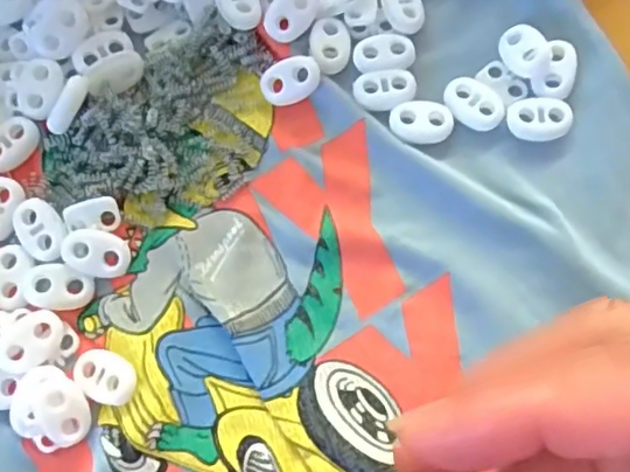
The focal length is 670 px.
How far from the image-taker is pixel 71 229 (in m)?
0.227

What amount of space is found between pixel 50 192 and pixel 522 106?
168mm

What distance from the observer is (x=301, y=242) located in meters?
0.226

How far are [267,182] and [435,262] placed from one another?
2.52 inches

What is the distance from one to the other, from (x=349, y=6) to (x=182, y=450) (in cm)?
16.5

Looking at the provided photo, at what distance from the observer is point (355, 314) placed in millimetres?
222

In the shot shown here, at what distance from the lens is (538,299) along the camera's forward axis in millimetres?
219

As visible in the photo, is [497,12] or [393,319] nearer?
[393,319]

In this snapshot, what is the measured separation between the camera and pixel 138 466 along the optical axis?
0.208m

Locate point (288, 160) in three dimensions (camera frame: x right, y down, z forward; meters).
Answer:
(-0.009, -0.027, 0.235)

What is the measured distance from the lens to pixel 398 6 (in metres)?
0.244

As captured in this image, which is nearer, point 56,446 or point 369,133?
point 56,446

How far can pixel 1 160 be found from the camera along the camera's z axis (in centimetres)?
23.6

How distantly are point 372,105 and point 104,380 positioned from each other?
0.130m

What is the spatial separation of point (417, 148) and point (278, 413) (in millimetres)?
101

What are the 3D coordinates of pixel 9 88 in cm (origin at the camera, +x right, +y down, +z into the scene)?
(-11.0, -5.3, 24.1)

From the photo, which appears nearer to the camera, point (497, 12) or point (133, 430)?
point (133, 430)

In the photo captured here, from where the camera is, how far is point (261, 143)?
24.0cm

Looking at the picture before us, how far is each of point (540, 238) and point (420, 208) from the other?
41 millimetres

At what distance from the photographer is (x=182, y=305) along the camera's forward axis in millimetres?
225

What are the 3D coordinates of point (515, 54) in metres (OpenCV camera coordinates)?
(0.071, -0.065, 0.237)
